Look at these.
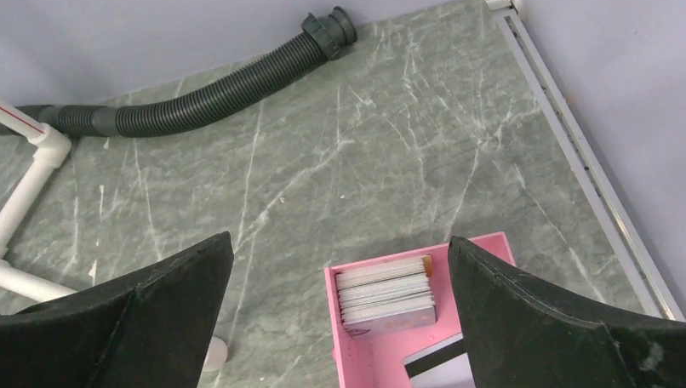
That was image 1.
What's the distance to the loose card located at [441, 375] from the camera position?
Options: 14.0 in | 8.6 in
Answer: 14.0 in
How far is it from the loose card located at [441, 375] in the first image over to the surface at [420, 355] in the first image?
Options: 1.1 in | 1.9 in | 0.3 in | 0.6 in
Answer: 1.1 in
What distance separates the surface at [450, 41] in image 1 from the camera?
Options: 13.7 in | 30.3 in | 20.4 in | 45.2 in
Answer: 20.4 in
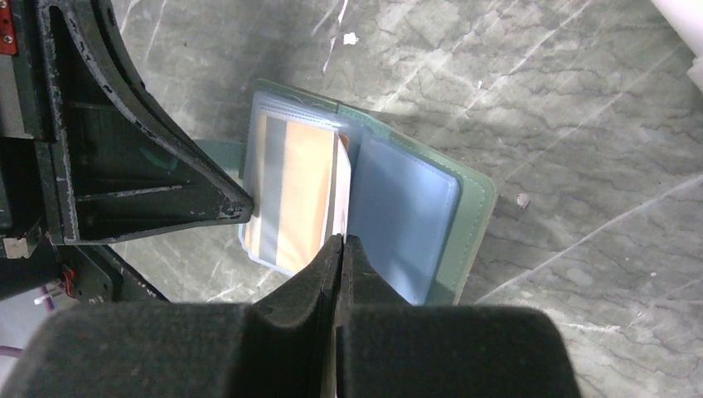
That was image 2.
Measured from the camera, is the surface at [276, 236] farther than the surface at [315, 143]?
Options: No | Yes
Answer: Yes
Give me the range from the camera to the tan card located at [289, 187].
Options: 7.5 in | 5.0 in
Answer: 7.5 in
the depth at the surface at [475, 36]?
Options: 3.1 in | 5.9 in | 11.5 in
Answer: 5.9 in
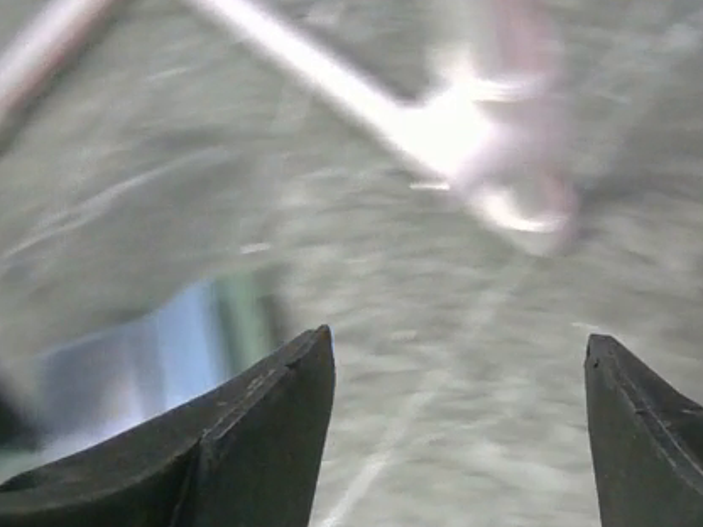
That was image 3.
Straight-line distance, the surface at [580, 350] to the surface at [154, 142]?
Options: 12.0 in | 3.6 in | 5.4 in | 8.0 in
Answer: 12.0 in
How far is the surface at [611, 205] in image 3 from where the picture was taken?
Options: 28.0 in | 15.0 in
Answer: 15.0 in
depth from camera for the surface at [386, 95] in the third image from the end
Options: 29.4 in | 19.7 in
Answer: 19.7 in
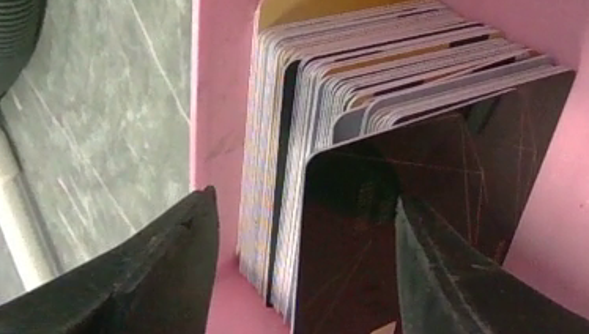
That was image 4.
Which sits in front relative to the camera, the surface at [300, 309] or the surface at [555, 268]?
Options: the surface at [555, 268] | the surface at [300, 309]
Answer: the surface at [300, 309]
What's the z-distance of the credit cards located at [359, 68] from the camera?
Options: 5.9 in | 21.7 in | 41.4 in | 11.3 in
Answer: 5.9 in
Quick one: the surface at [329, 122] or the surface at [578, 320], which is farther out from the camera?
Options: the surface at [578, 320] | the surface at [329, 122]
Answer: the surface at [329, 122]
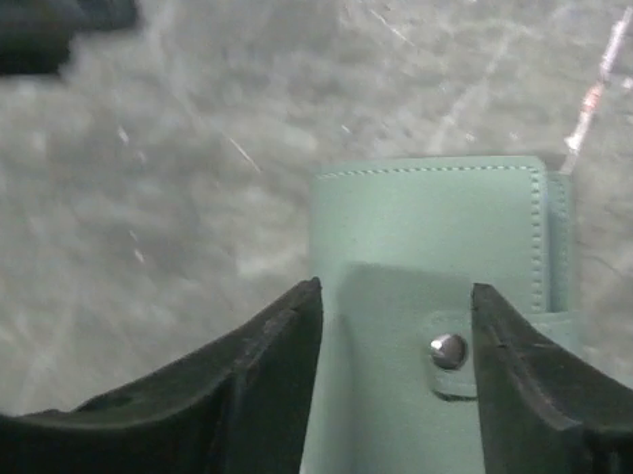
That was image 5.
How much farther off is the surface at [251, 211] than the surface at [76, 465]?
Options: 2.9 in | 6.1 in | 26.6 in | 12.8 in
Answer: 6.1 in
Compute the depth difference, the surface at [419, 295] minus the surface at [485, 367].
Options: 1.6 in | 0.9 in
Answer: 1.6 in
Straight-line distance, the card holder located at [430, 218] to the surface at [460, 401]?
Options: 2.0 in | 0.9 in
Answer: 2.0 in
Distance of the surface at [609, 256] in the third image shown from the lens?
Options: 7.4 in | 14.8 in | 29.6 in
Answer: 14.8 in
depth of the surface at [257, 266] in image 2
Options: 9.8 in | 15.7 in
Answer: 9.8 in
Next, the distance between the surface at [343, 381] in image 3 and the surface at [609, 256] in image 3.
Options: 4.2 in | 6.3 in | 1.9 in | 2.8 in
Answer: 6.3 in
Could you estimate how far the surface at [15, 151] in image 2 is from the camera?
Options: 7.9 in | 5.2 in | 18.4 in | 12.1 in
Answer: 5.2 in
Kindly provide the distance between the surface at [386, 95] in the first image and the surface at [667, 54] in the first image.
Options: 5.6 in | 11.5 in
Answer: 11.5 in
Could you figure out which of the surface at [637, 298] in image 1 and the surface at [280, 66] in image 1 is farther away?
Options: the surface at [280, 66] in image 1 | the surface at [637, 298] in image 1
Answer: the surface at [280, 66] in image 1
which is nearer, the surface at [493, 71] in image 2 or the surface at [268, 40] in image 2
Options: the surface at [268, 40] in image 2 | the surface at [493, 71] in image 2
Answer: the surface at [493, 71] in image 2
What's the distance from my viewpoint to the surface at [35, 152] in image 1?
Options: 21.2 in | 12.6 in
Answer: 21.2 in
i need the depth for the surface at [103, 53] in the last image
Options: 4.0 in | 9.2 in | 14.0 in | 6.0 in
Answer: 9.2 in
